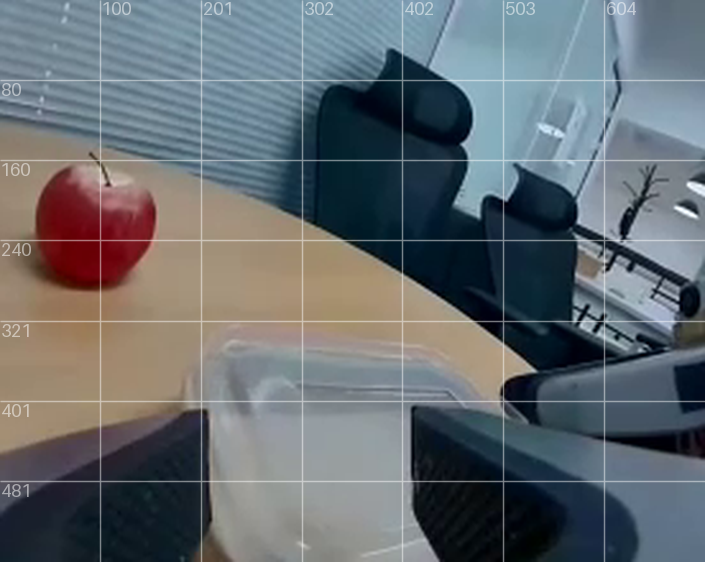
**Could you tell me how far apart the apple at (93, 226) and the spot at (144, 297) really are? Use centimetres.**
About 6.7 cm

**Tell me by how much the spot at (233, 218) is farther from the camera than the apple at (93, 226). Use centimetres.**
About 30.0 cm

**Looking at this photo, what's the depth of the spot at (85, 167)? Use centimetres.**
About 21.6 cm

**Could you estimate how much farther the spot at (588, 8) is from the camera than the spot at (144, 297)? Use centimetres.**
About 148.4 cm

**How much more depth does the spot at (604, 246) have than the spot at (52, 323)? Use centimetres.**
About 344.7 cm

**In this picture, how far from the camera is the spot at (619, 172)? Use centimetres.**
About 351.8 cm

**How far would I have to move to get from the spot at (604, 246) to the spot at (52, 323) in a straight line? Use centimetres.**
About 443.6 cm

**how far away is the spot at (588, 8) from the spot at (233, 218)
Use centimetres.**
About 247.7 cm

